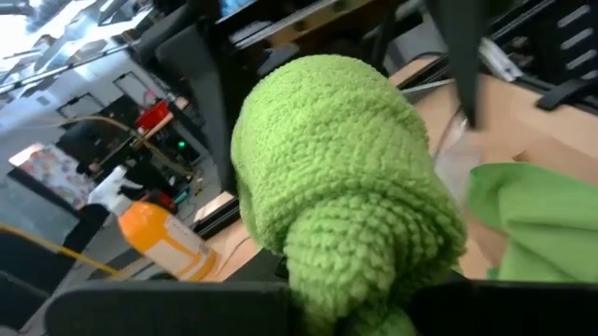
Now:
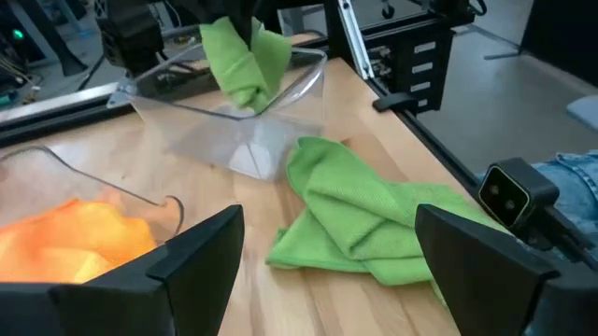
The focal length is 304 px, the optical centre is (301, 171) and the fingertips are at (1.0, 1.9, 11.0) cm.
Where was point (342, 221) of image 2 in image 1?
[571, 251]
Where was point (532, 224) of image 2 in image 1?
out of view
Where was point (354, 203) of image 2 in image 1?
[576, 227]
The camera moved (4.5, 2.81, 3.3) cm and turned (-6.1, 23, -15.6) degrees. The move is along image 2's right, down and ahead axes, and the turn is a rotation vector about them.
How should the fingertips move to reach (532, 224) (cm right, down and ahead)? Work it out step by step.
Same point in image 1: out of view, so can't triangulate
Depth ≈ 23.8 cm
Right of the camera ≈ 18.4 cm
Down from the camera ≈ 4.2 cm
From the fingertips = (right, down, depth) - fingertips = (18.4, 4.2, 23.8) - (1.0, 1.9, 11.0) = (17.4, 2.3, 12.8) cm
Between the fingers? no
